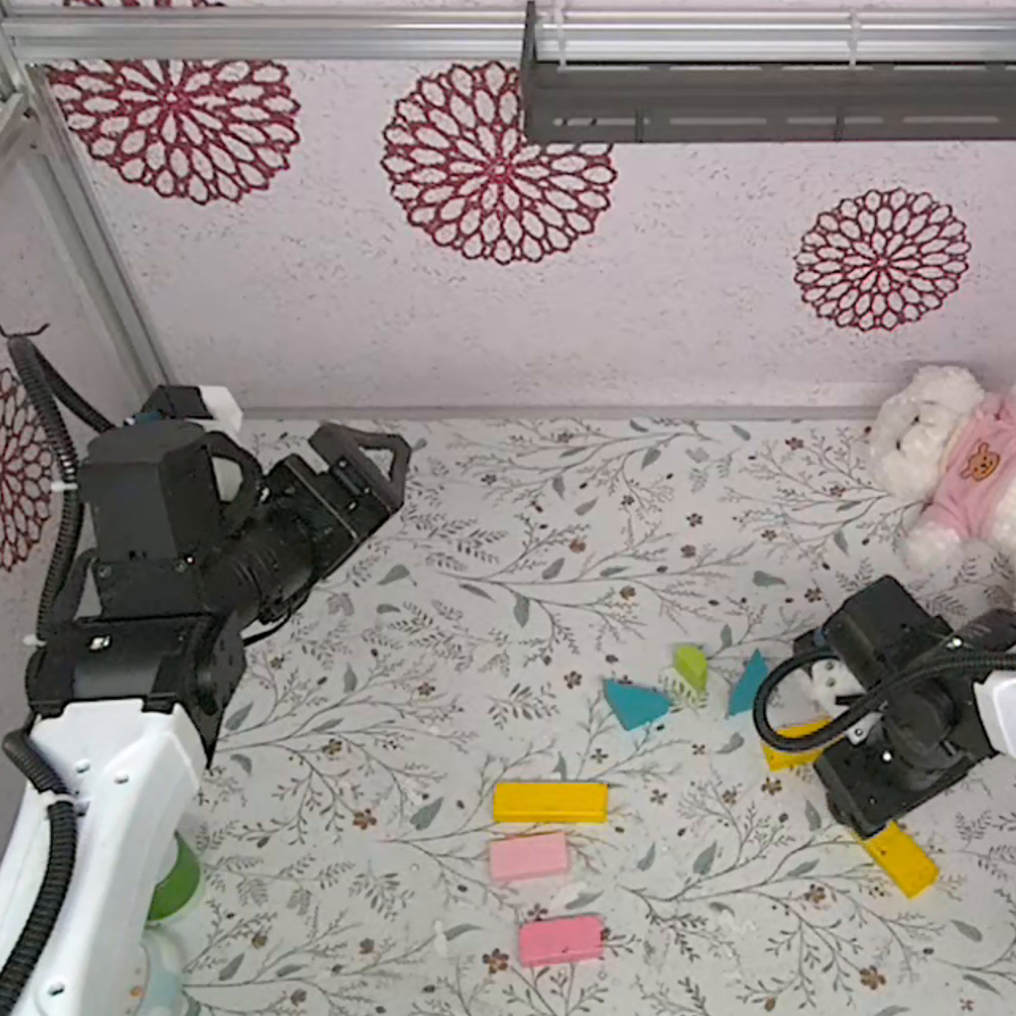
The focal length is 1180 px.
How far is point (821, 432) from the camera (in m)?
1.231
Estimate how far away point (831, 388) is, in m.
1.269
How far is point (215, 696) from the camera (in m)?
0.565
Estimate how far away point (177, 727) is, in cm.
52.8
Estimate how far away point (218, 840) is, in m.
0.943
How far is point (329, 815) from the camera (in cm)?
95.7
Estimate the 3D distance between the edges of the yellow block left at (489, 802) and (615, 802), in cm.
10.1
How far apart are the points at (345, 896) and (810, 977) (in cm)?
36.0
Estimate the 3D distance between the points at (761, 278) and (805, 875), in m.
0.571
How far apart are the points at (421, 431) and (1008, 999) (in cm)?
76.9
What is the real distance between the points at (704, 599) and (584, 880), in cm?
28.5
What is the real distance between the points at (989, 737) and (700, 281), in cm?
63.5
